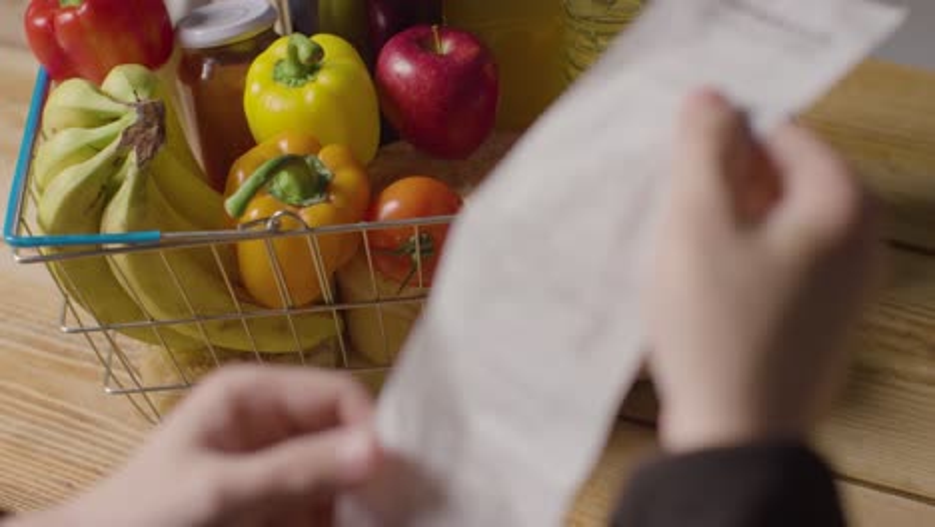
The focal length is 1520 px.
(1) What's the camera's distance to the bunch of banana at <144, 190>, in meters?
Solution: 0.799 m.
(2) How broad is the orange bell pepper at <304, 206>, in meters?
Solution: 0.095 m.
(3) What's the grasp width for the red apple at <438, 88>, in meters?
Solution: 0.081 m.
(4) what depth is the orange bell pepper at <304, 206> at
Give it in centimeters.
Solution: 83.9 cm.
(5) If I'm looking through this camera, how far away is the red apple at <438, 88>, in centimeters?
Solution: 89.0 cm.
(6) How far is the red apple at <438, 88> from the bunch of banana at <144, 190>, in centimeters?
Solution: 18.8 cm.
